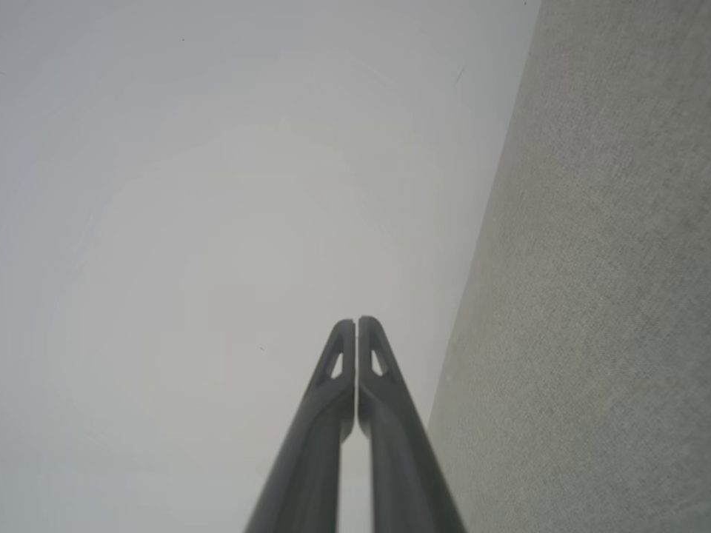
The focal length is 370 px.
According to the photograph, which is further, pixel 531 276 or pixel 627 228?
pixel 531 276

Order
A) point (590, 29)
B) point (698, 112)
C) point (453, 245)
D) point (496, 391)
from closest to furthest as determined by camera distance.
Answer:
point (698, 112) < point (590, 29) < point (496, 391) < point (453, 245)

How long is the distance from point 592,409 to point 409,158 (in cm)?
40.4

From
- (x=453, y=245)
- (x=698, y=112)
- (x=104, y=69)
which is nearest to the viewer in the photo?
(x=698, y=112)

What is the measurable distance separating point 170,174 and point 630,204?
52.4cm

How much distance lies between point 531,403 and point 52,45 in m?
0.64

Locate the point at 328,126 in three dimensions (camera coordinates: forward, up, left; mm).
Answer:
(496, 191, 37)

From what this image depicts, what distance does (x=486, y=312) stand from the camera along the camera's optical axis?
1.184ft

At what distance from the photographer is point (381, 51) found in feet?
1.52

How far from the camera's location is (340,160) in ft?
1.69

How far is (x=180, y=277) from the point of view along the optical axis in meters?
0.58

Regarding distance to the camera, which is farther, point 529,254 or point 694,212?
point 529,254

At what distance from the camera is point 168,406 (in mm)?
696

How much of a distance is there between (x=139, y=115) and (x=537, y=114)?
471mm

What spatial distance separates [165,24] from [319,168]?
25.3 centimetres

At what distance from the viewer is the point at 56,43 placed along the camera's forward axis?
16.49 inches

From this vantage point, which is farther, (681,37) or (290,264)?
(290,264)

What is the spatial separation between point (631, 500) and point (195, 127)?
0.55 meters

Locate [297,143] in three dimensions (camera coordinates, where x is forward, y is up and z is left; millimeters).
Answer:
(503, 171, 80)

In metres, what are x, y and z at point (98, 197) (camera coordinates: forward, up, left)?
(0.508, 0.099, 0.367)

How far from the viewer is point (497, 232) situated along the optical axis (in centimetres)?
34.2

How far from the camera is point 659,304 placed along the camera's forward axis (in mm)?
155

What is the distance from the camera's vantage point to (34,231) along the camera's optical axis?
0.52m
